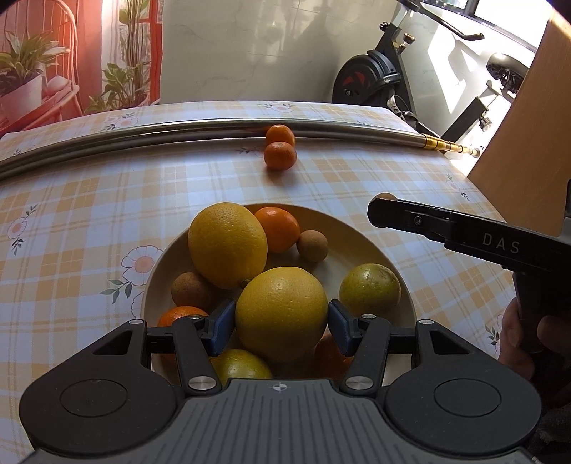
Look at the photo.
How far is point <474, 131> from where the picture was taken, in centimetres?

The depth is 67.0cm.

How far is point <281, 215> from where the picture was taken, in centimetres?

The depth is 20.9cm.

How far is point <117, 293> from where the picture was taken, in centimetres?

The depth is 17.7cm.

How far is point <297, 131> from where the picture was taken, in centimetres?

The depth is 35.3cm.

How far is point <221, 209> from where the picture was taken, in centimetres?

The depth is 17.4cm.

